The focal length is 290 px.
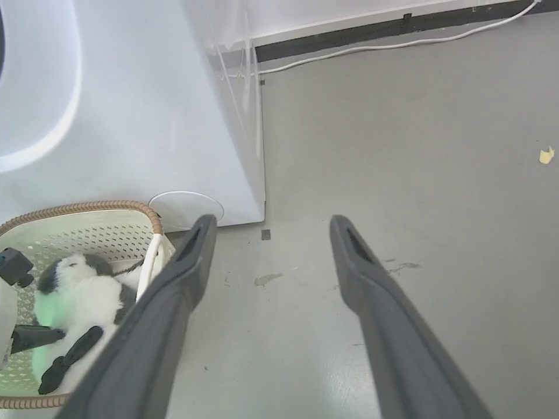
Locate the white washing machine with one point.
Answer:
(138,116)

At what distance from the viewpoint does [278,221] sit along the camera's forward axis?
20.34 inches

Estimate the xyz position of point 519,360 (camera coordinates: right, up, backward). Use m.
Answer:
(0.307, -0.194, -0.365)

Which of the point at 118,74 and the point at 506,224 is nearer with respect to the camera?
the point at 118,74

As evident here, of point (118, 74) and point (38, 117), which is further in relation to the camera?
point (38, 117)

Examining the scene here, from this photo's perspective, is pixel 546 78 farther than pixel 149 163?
Yes

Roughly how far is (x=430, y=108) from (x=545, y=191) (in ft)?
0.84

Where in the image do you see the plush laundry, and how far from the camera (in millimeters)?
(80, 291), 362 millimeters

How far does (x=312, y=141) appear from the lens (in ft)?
1.99

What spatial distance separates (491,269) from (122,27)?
540 mm

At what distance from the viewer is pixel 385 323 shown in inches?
2.78

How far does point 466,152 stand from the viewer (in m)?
0.54

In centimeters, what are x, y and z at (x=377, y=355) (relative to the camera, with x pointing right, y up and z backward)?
(2.4, -3.6, -7.1)

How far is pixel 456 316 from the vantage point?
1.321 feet

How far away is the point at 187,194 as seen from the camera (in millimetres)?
394

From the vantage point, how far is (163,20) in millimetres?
206

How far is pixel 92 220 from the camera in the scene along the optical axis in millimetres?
409

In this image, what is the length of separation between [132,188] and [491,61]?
0.80 metres

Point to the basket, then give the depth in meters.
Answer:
(69,208), 0.388 meters

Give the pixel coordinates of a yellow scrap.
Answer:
(546, 155)

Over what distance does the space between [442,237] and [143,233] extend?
1.553 feet

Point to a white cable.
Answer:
(390,47)
